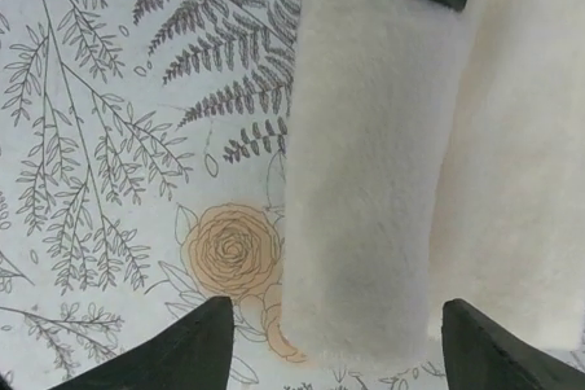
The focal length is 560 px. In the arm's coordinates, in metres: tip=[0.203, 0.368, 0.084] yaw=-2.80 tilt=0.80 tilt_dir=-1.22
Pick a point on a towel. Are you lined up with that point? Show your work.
Towel: at (476, 178)
Where the gripper would land if it went straight down: (338, 286)
Error right in the picture ≈ 0.052 m
Error up in the picture ≈ 0.037 m
Picture right, in the arm's axes = (cos(yaw), sin(yaw)) = (cos(-2.80), sin(-2.80)) = (-0.942, -0.335)
Picture up, in the arm's axes = (-sin(yaw), cos(yaw)) = (0.335, -0.942)
Move = error right × picture right + error up × picture up = 0.052 × (-0.942, -0.335) + 0.037 × (0.335, -0.942) = (-0.037, -0.052) m
New position = tip + move = (0.203, 0.368) + (-0.037, -0.052) = (0.166, 0.316) m
Length of the move = √((-0.037)² + (-0.052)²) = 0.064 m
Lined up (within 0.02 m)? 0.064 ≥ 0.02, so no
